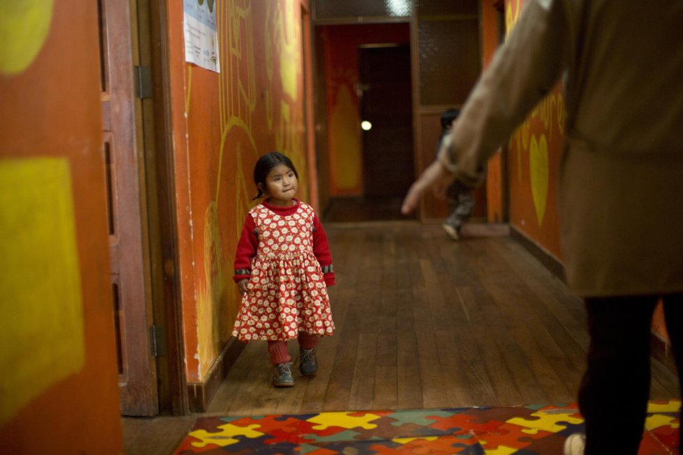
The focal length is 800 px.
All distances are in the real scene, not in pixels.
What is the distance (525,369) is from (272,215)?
109 cm

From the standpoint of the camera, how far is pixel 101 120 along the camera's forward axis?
1.94 m

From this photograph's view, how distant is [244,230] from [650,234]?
1814 mm

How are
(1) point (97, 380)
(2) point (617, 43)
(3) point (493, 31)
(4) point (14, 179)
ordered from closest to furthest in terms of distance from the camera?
(2) point (617, 43) → (4) point (14, 179) → (1) point (97, 380) → (3) point (493, 31)

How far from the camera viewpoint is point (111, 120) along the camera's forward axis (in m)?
2.53

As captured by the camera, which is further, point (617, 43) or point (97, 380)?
point (97, 380)

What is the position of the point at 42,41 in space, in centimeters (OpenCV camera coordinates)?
(-60, -38, 161)

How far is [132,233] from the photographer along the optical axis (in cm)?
257

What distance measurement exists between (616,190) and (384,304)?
2967 millimetres

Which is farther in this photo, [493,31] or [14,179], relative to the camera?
[493,31]

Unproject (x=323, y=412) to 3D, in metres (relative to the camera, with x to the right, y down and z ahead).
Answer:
(-0.06, 0.60, 2.60)

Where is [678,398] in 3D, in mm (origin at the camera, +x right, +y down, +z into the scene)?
(1069, 544, 2531)

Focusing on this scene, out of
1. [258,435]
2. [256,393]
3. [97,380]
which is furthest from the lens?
[256,393]

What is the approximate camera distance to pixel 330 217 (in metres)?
8.38

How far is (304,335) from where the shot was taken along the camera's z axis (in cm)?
303

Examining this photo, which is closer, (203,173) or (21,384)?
(21,384)

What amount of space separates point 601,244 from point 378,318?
262 cm

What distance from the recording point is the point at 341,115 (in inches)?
394

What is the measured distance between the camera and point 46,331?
1623 mm

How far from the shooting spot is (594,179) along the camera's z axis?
1.31m

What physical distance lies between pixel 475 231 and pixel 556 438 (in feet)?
15.6

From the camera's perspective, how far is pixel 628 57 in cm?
126

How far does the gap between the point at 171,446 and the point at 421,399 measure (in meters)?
0.84
